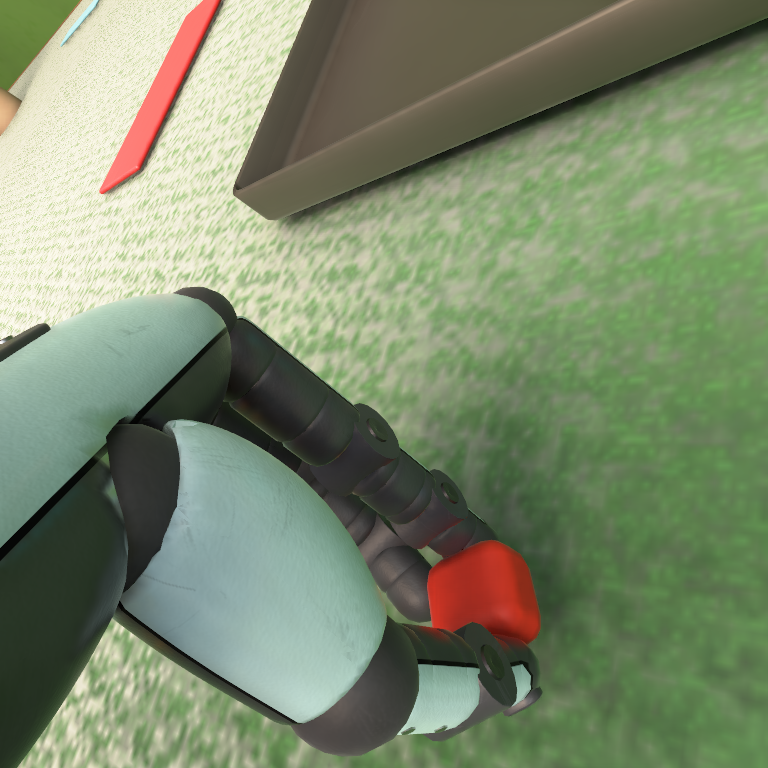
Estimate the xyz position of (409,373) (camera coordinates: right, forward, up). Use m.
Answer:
(0.008, 0.230, 0.003)

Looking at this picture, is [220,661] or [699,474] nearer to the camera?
[220,661]

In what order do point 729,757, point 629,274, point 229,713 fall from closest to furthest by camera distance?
point 729,757 < point 629,274 < point 229,713

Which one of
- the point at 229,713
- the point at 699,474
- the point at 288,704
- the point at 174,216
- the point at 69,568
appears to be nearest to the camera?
the point at 69,568

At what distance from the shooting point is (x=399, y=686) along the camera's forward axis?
9.0 centimetres

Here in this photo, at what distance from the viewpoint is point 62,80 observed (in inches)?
51.18

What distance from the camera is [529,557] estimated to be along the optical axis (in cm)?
16.8

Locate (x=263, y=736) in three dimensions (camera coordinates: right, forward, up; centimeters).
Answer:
(-3.4, 20.4, -10.1)

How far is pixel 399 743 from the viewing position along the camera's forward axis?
0.171m

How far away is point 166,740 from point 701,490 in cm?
18.9

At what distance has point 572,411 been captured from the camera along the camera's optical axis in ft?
0.584

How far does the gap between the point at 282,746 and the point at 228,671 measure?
0.136m

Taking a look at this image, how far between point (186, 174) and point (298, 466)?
0.405 metres

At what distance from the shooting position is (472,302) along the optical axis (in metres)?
0.223

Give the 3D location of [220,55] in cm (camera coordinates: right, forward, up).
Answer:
(-13.3, 57.8, 26.6)

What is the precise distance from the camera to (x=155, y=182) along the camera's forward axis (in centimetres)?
54.7

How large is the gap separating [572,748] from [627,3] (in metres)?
0.178

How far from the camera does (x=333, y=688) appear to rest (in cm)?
8.4

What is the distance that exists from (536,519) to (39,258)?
0.701 m

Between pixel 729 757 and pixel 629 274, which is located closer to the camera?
pixel 729 757

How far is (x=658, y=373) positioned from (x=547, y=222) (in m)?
0.069

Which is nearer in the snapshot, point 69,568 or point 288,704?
point 69,568

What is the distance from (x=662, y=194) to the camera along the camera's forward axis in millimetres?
189
